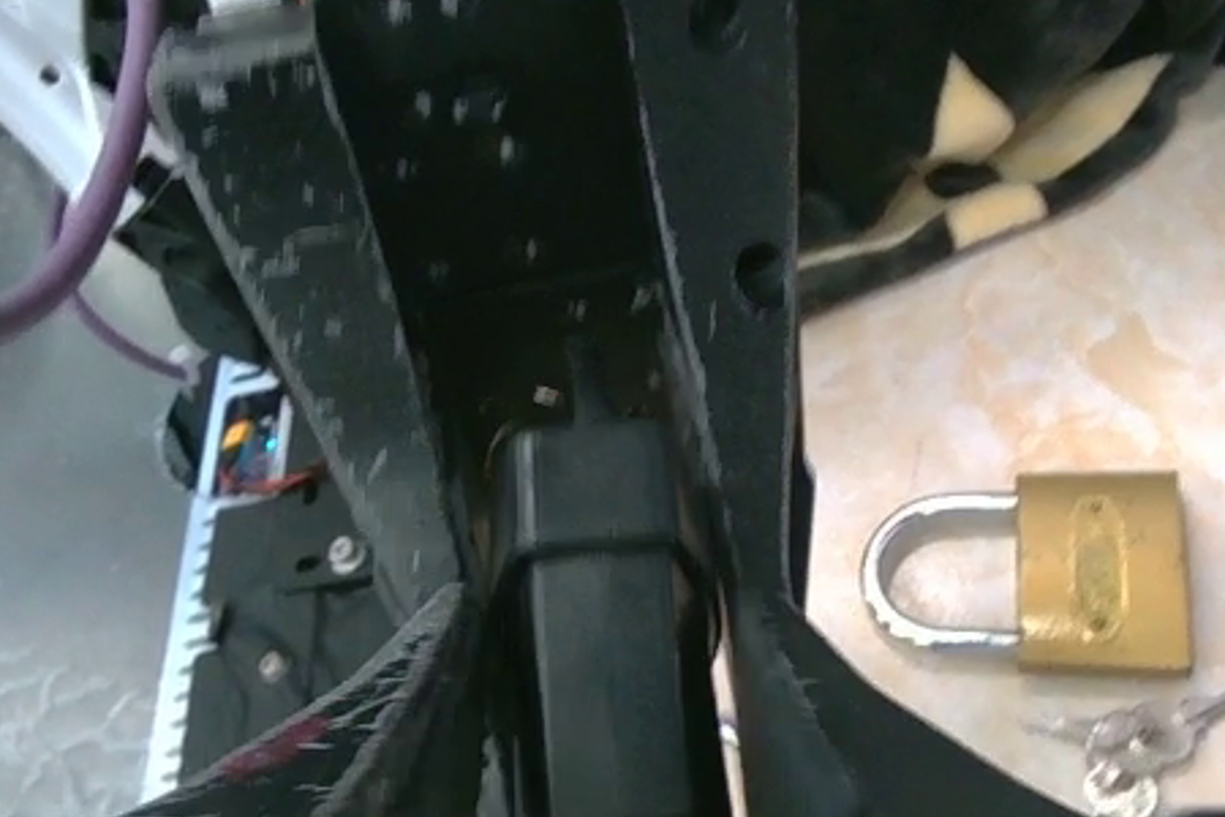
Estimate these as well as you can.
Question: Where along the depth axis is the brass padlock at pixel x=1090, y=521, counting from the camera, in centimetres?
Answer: About 37.5 centimetres

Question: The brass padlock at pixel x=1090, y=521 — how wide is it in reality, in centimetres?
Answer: About 6.3 centimetres

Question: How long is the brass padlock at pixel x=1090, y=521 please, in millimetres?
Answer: About 99 millimetres

